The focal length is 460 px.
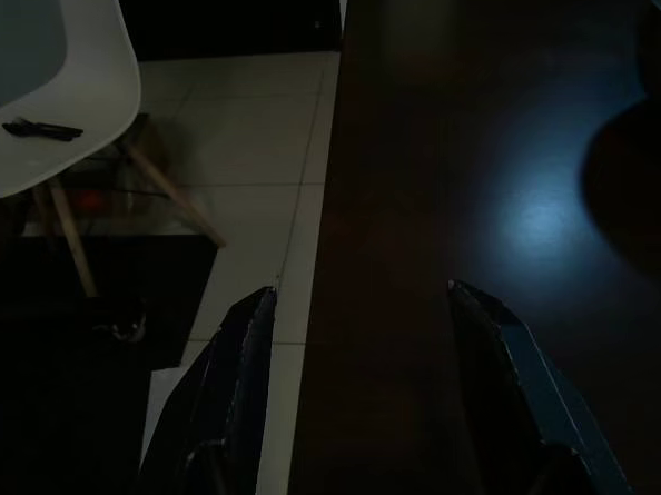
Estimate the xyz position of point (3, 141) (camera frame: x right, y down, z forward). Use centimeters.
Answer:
(-63.2, -20.5, 87.4)

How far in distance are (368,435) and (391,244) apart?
92 millimetres

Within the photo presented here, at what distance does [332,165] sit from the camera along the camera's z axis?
0.271 m

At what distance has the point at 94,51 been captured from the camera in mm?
884

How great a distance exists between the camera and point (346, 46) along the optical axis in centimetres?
38.4

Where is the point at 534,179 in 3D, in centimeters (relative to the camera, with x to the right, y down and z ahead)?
(10.9, -3.6, 24.2)

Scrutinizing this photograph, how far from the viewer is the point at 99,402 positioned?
0.869m

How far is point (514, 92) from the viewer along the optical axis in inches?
11.91

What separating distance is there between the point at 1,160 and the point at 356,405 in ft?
3.037

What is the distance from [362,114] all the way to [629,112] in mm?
163

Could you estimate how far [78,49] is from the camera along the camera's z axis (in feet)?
3.000

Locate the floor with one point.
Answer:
(247, 145)

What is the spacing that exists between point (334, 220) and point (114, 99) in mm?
793

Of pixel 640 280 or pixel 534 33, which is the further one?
pixel 534 33

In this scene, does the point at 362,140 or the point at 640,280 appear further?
the point at 362,140

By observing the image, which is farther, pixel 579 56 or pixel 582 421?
pixel 579 56

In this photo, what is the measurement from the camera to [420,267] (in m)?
0.210

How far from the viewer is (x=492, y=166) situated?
253mm
